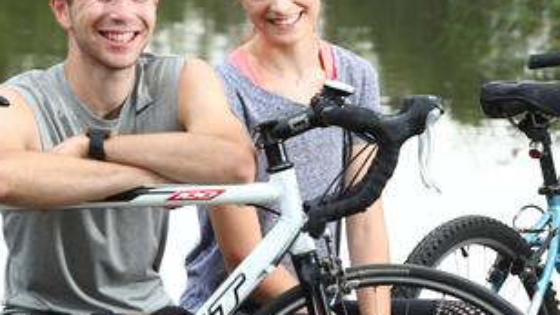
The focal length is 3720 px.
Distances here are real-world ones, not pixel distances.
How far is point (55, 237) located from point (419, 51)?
53.9ft

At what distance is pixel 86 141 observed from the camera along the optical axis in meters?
6.08

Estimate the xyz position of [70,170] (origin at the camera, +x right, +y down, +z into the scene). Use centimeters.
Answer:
(-34, 2, 599)

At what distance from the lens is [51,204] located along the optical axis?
19.7ft

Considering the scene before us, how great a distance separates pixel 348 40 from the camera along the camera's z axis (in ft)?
75.7

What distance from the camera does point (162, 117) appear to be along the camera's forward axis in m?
6.43

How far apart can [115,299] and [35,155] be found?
0.45 m

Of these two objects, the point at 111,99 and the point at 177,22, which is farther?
the point at 177,22

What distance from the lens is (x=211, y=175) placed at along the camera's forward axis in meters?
6.18

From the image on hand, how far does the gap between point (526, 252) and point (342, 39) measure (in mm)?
16283

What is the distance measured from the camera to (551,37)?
2152cm

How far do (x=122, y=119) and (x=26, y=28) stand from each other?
17.3 m

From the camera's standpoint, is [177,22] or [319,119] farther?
[177,22]

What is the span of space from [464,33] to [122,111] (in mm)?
17769

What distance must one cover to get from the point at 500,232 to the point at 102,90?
0.96 m

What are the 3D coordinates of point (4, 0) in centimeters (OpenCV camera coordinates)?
(-193, -109, 2602)

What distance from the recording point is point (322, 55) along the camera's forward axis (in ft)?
23.5

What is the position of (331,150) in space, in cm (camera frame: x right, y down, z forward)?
(10, -1, 698)

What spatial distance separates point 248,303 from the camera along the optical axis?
6629 millimetres

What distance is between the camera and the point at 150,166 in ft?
20.0

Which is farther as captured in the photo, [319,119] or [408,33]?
[408,33]
